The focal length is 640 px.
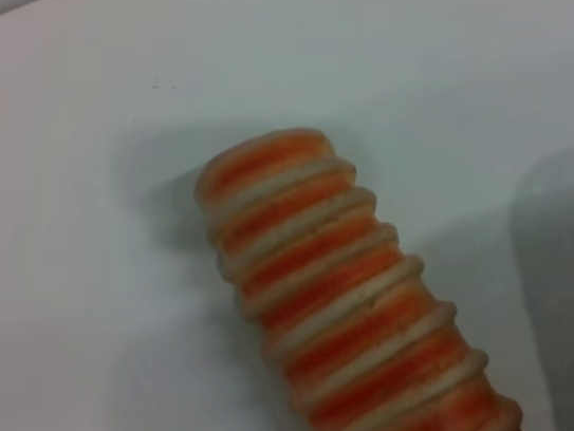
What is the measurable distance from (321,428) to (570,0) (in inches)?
8.30

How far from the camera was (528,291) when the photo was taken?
24.7 centimetres

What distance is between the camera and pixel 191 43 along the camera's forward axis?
0.280 meters

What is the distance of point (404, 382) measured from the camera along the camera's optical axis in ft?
0.655

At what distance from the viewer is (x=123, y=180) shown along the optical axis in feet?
0.858

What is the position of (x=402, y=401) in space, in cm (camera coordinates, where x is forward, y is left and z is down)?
(19.7, -3.5, 5.6)

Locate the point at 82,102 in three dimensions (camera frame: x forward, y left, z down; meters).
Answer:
(0.272, 0.087, -0.048)

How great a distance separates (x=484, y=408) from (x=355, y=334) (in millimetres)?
44

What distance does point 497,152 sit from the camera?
264 mm

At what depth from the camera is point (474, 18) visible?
0.926ft

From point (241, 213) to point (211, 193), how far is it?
0.054 feet

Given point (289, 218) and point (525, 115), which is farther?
point (525, 115)

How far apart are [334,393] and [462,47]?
0.525ft

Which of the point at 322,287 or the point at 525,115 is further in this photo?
the point at 525,115

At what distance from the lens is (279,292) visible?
0.704 ft

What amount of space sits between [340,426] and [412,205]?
0.095 m

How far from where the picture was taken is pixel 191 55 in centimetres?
27.8

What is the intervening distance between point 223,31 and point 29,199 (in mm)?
109

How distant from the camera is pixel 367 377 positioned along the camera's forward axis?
0.660ft

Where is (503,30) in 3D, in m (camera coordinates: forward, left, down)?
(0.280, -0.092, -0.079)
